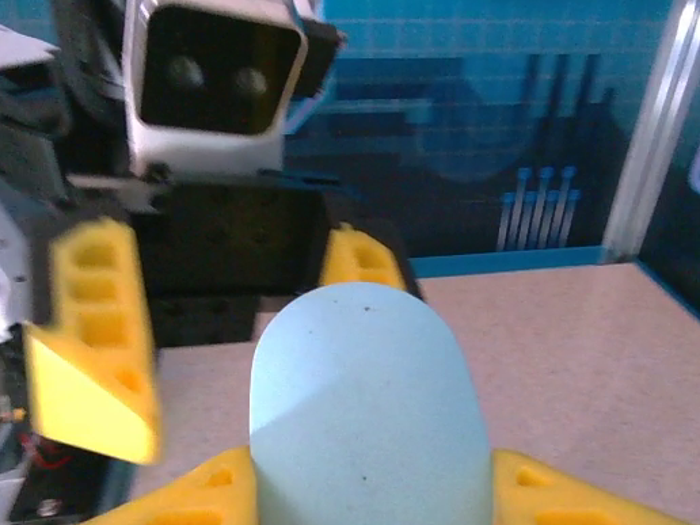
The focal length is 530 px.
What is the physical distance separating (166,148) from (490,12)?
0.630m

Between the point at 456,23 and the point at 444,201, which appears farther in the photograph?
the point at 444,201

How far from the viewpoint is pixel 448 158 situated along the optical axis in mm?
784

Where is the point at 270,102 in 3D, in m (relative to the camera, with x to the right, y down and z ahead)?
(-0.024, -0.048, 0.161)

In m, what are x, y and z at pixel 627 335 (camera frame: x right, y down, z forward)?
(0.362, 0.096, 0.673)

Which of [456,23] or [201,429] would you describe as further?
[456,23]

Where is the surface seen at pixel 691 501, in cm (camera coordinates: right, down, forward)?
(31.4, 22.0, 46.2)

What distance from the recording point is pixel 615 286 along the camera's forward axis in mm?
773

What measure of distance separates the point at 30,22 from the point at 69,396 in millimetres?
659

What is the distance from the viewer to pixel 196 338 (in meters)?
0.195

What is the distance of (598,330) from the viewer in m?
0.682

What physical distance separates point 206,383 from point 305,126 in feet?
1.189

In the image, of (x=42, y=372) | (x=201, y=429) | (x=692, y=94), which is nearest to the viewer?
(x=42, y=372)

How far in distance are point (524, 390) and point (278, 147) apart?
48.5 centimetres

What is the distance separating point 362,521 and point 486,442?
0.025 metres

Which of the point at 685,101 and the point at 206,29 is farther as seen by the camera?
the point at 685,101

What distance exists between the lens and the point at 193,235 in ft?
0.607

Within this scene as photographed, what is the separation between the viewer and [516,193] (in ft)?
2.716

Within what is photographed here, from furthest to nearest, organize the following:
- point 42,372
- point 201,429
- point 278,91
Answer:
1. point 201,429
2. point 278,91
3. point 42,372

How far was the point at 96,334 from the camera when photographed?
0.134 meters

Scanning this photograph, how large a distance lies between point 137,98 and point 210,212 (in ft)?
0.152

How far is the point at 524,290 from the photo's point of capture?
76.1 centimetres

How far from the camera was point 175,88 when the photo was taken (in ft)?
0.487
